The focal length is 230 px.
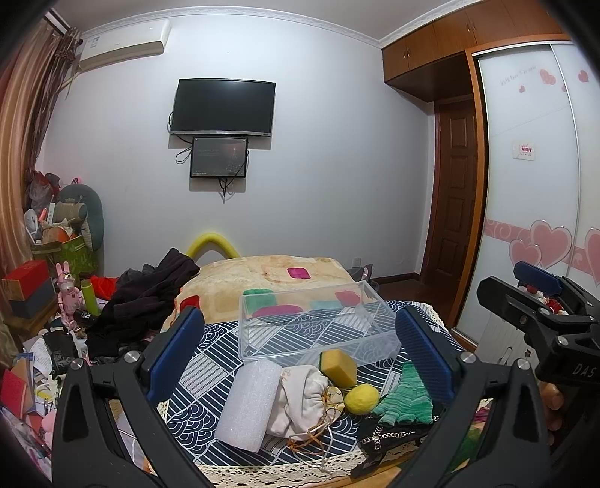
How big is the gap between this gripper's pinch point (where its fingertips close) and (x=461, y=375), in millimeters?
95

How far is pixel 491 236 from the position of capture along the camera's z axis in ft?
3.401

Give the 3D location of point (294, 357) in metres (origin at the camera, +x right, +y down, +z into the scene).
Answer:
(-0.008, 0.156, 0.283)

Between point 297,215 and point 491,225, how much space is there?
1.403 meters

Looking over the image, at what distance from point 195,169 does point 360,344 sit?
1498 mm

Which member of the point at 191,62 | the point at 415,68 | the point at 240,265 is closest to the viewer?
the point at 240,265

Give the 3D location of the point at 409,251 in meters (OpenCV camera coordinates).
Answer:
(1.195, 0.104, 2.337)

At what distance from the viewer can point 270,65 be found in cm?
141.3

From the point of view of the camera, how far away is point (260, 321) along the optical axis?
1.461ft

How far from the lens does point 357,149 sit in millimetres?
1830

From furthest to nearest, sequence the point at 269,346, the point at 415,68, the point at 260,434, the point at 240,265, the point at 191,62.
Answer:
the point at 415,68 → the point at 191,62 → the point at 240,265 → the point at 269,346 → the point at 260,434

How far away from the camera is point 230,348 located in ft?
1.213

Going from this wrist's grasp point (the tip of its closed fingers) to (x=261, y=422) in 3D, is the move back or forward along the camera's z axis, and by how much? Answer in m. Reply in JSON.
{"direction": "forward", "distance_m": 0.056}

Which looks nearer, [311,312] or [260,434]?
[260,434]

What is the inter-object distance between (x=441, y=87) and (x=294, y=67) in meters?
1.389

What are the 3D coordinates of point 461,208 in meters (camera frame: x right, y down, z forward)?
(1.527, -0.324, 1.793)

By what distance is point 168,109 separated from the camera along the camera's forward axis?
4.141 ft

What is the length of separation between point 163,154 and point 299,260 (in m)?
1.228

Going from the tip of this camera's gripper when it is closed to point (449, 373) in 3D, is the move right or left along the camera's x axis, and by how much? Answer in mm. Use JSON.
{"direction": "right", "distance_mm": 53}

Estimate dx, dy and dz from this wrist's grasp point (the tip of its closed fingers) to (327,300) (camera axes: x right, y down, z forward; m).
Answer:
(0.056, 0.085, 0.329)

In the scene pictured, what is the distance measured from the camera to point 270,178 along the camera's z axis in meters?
1.661

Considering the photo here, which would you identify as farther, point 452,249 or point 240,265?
point 452,249

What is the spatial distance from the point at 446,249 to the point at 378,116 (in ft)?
4.789

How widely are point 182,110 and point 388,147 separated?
1.776m

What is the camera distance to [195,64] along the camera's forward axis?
48.07 inches

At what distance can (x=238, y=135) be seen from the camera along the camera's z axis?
146.3 centimetres

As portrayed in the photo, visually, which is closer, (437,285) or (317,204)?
(317,204)
